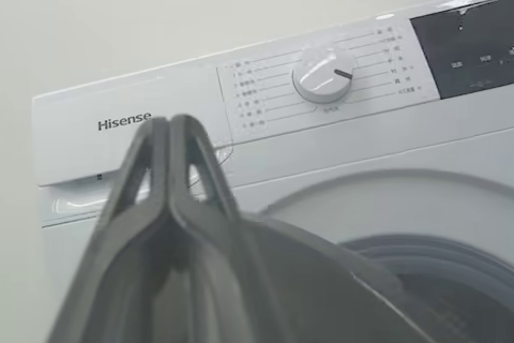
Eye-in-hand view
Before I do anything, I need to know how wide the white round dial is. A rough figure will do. About 5 centimeters
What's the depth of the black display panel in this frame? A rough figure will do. About 49 centimeters
